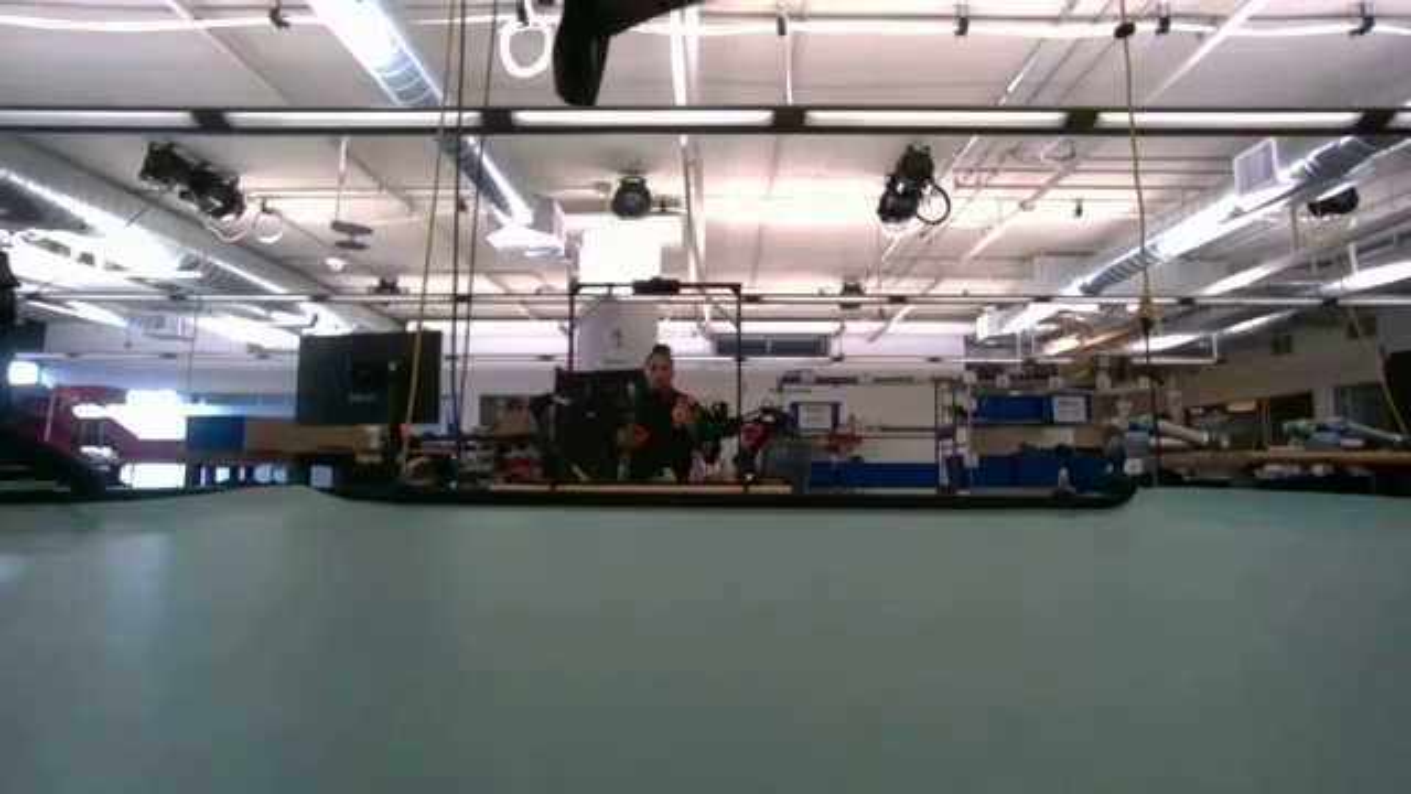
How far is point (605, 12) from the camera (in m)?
0.414
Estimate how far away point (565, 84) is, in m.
0.458
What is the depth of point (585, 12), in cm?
42.3
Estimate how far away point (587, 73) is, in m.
0.449
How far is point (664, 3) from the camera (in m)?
0.420
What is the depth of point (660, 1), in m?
0.417
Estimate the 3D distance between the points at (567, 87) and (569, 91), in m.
0.003
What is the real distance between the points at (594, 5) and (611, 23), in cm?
1.4
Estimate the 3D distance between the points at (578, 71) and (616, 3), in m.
0.050
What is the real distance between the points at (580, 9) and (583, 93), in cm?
5.1
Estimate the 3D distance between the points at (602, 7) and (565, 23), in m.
0.047
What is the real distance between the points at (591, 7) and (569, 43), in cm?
3.4
